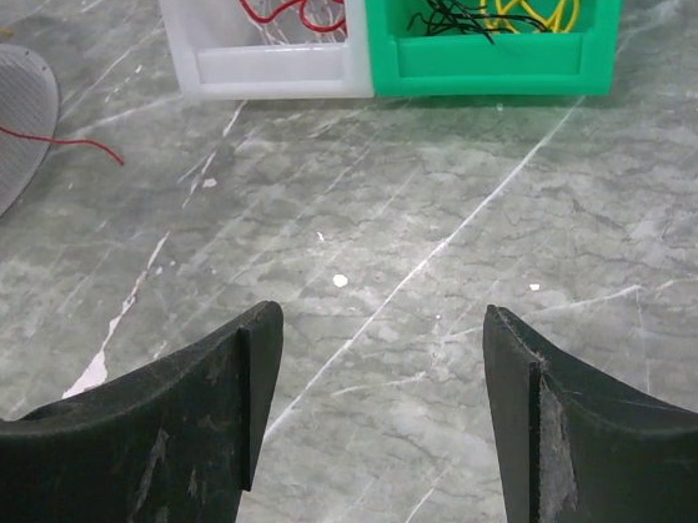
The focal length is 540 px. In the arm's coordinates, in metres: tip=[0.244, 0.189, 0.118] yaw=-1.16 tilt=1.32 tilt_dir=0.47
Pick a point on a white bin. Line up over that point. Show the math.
White bin: at (229, 65)
Where the gripper would land: (447, 394)
Offset right in the picture ≈ -0.113 m
Offset up in the picture ≈ 0.180 m
Picture right, in the arm's axes = (cos(yaw), sin(yaw)) = (cos(-1.16), sin(-1.16)) = (0.399, -0.917)
Picture up, in the arm's axes = (-sin(yaw), cos(yaw)) = (0.917, 0.399)
Move = offset right * picture right + offset up * picture up = -0.113 * (0.399, -0.917) + 0.180 * (0.917, 0.399) = (0.120, 0.175) m
Goal = tip + move = (0.244, 0.189) + (0.120, 0.175) = (0.364, 0.364) m
Distance to move = sqrt(0.120^2 + 0.175^2) = 0.212 m
Lined up before moving (within 0.02 m)? 0.212 >= 0.02, so no
